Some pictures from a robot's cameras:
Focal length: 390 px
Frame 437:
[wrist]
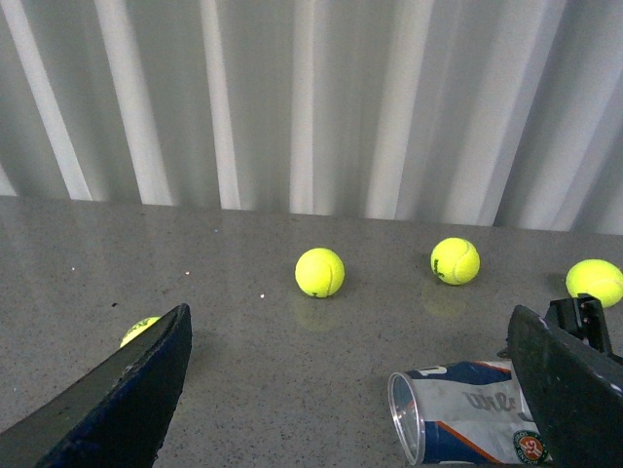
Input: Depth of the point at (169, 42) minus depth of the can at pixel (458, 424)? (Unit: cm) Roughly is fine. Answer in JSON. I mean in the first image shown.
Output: {"answer_cm": 32}
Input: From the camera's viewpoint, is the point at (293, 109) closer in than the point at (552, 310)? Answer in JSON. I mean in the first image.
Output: {"answer": false}
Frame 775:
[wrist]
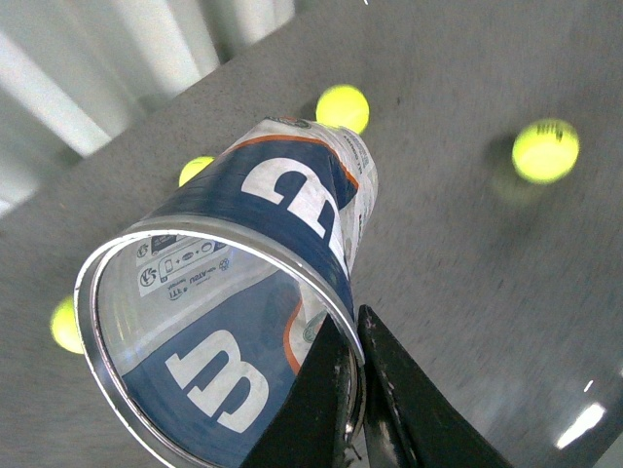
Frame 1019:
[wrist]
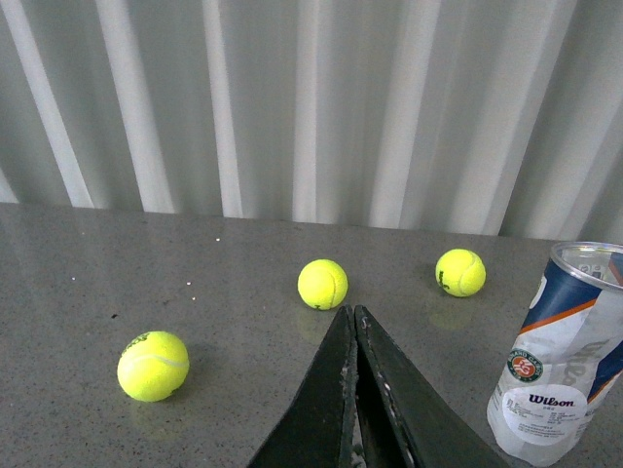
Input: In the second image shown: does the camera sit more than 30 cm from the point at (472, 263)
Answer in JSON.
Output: {"answer": true}
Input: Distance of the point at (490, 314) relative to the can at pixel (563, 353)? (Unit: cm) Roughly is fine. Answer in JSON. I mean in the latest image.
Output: {"answer_cm": 25}
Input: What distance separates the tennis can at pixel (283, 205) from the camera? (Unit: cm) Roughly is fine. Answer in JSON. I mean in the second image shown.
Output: {"answer_cm": 9}
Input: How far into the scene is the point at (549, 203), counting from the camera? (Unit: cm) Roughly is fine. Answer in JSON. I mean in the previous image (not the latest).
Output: {"answer_cm": 47}
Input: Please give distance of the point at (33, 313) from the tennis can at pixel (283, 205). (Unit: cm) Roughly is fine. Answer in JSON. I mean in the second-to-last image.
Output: {"answer_cm": 50}
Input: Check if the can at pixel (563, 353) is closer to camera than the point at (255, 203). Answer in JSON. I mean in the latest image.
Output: {"answer": true}
